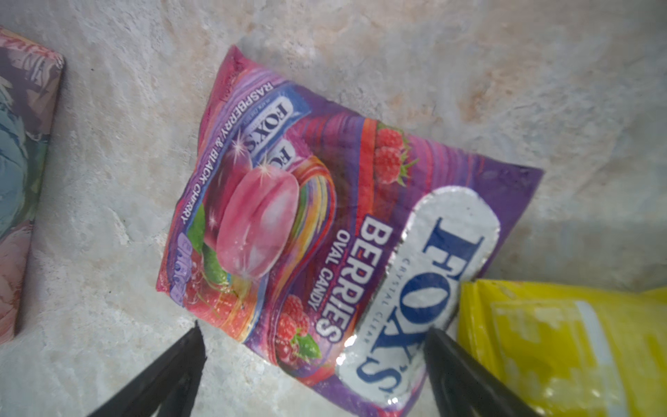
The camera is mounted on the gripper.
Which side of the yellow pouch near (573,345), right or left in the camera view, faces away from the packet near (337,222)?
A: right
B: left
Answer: A
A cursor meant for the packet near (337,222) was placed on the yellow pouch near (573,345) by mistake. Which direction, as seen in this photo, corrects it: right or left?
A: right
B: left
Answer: B
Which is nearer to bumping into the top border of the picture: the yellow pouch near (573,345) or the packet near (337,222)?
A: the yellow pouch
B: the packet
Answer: B
